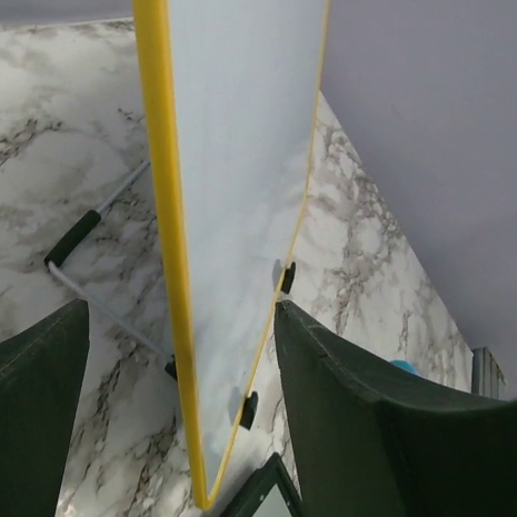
Query: Tell me which way, left or right, the TCP should go for the whiteboard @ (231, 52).
Result: right
Query: What is the depth value of the whiteboard, in millimeters?
Result: 140 mm
